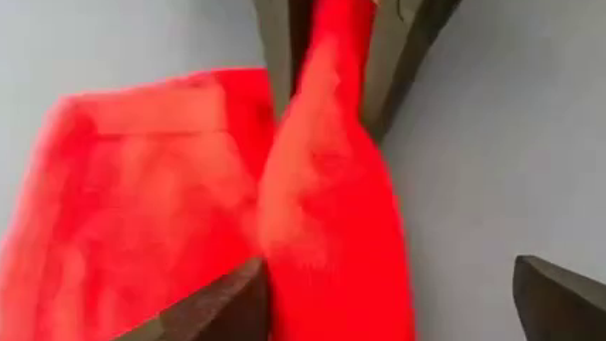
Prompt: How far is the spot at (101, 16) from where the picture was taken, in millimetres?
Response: 207 millimetres

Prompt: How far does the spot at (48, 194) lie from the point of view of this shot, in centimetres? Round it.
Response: 17 centimetres

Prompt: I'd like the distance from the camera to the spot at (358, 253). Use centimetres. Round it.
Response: 12 centimetres

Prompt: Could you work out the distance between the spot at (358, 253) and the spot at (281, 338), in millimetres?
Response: 29 millimetres

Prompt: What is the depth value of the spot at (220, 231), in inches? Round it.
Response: 6 inches

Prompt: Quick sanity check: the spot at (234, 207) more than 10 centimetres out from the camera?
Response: yes

